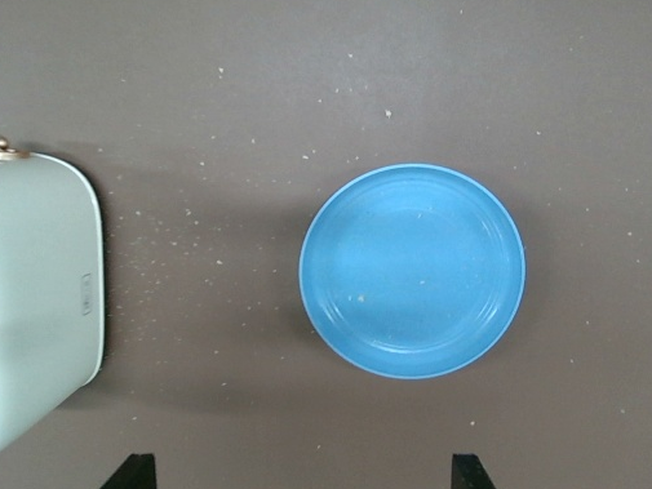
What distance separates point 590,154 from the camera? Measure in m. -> The camera is 0.430 m from point 590,154.
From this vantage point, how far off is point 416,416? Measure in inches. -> It's roughly 19.5 in from the lens.
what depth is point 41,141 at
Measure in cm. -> Around 46.5 cm.
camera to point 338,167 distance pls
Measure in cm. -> Depth: 45.0 cm.
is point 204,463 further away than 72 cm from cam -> no
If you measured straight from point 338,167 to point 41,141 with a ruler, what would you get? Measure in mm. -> Estimated: 272 mm.
